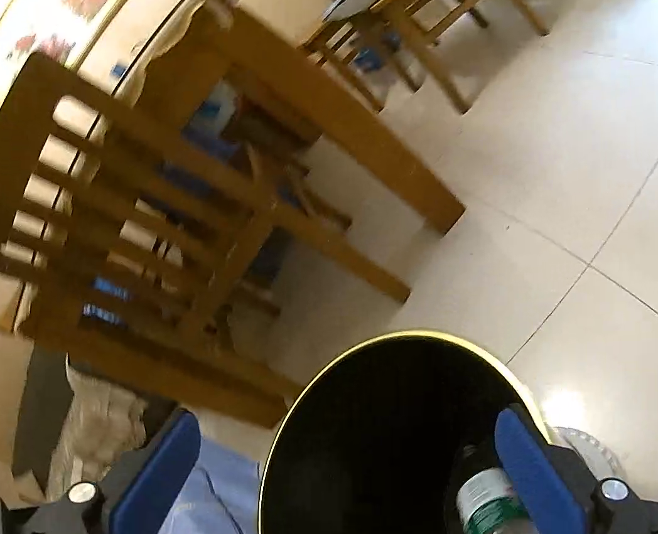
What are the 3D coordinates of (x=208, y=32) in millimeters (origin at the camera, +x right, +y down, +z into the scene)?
(-208, -406, 551)

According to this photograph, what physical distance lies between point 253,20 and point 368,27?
83.6 cm

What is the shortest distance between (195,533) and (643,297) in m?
0.701

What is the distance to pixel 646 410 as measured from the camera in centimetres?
39.5

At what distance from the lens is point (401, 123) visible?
1333 millimetres

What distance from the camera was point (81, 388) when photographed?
144.2cm

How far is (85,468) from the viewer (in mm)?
1423

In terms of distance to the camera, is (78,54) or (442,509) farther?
(78,54)

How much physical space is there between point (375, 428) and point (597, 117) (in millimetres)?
849

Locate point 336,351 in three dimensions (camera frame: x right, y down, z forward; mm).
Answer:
(19, 223, 1004)

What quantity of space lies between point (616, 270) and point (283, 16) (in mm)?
2047

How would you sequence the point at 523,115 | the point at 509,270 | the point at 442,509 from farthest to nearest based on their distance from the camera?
the point at 523,115
the point at 509,270
the point at 442,509

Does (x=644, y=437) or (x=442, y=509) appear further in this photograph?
(x=644, y=437)

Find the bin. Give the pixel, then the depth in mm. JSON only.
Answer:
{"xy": [317, 527], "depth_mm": 284}

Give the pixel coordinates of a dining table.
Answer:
(280, 105)

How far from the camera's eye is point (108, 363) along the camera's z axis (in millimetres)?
780

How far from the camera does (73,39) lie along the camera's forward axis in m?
1.498

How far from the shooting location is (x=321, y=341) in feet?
3.517

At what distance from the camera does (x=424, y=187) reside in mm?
830

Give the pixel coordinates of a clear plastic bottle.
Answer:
(492,519)
